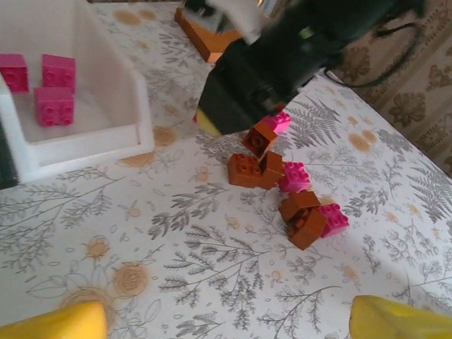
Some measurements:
Question: Splitting the image with a vertical line between the orange-brown brick @ (244,169) and the pink brick @ (54,101), is the pink brick @ (54,101) in the left or right part?
Answer: Left

Question: If this shot were printed on clear film and looked at from the front, would the orange-brown brick @ (244,169) appear on the right or left of the pink brick @ (54,101)?
Answer: Right

Question: If a scanner read this picture from top to bottom, which of the pink brick @ (54,101) or the orange-brown brick @ (244,169) would get scanned last?
Answer: The orange-brown brick

